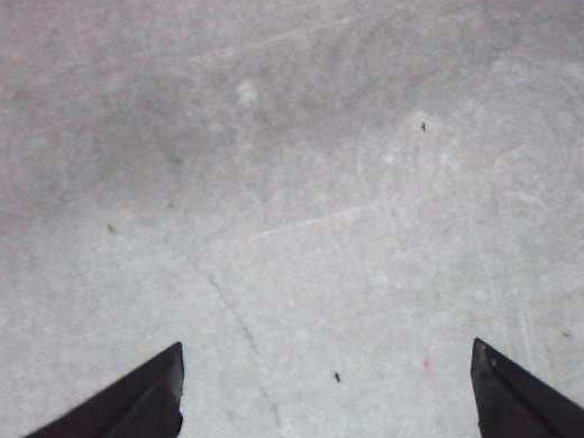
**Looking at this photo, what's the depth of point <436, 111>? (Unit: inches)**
9.0 inches

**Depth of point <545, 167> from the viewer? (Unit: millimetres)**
230 millimetres

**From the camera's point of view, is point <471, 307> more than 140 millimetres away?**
Yep

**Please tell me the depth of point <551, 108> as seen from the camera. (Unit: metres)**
0.227 metres

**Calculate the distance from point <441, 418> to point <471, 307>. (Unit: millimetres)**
58 millimetres

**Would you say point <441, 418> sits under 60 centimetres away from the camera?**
Yep

